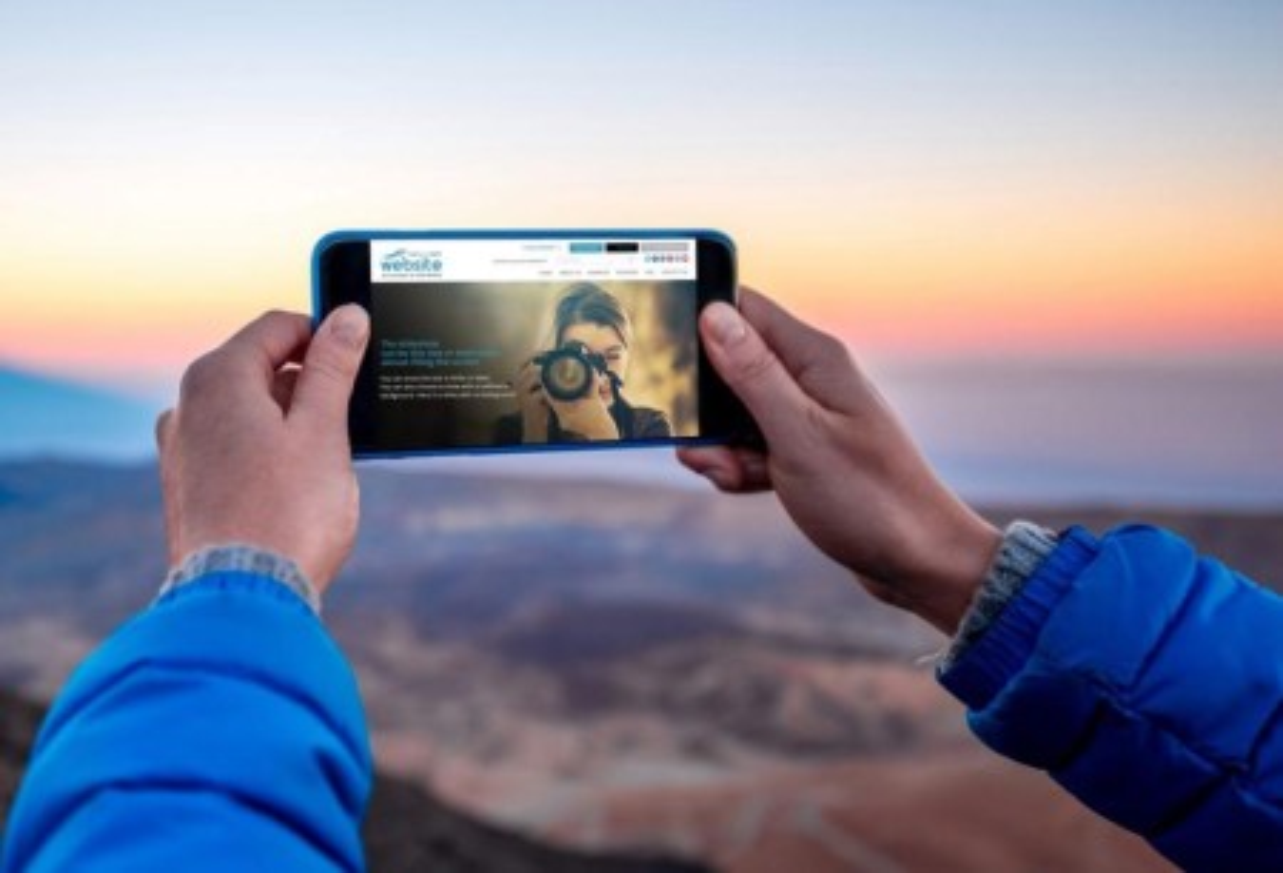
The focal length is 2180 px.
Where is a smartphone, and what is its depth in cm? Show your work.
Location: (531, 340)
Edges: (315, 318), (702, 352)
Apparent size = √((702 - 315)² + (352 - 318)²) = 388 px
Actual size ≈ 14.5 cm
Distance from the camera = focal length × actual size / apparent size = 2180 × 14.5 / 388 = 81.5 cm
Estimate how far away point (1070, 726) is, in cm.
70.9
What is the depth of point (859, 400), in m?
0.792
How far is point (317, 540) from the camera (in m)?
0.632
